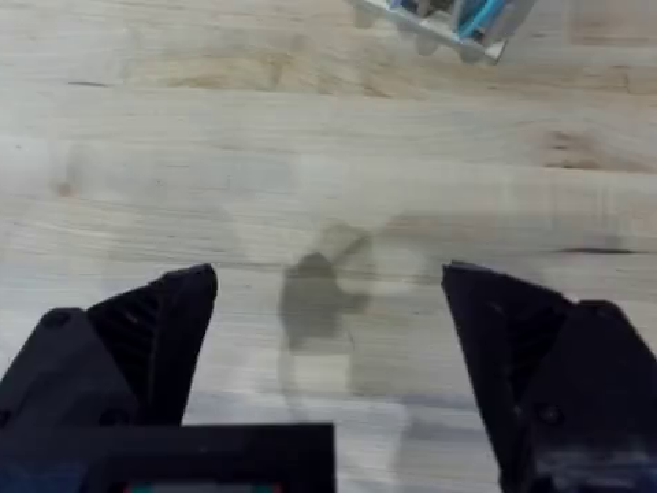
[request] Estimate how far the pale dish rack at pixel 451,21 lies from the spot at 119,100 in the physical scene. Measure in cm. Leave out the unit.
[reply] 25.6
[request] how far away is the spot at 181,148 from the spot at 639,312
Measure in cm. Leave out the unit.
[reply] 35.7
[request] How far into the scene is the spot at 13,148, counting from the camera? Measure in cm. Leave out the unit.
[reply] 39.4
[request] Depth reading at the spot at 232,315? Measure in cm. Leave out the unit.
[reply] 37.8
